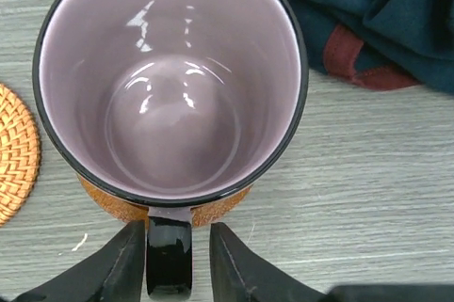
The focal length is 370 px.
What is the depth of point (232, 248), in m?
0.109
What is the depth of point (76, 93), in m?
0.130
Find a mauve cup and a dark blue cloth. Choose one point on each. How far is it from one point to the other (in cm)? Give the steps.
Mauve cup: pixel (170, 67), depth ≈ 14.8 cm
Dark blue cloth: pixel (417, 8), depth ≈ 16.0 cm
Difference in the image plane ≈ 11.2 cm
Depth difference = 16.0 − 14.8 = 1.2 cm
Distance = √(difference in the image plane² + depth difference²) = √(11.2² + 1.2²) = 11.3 cm
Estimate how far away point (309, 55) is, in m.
0.204
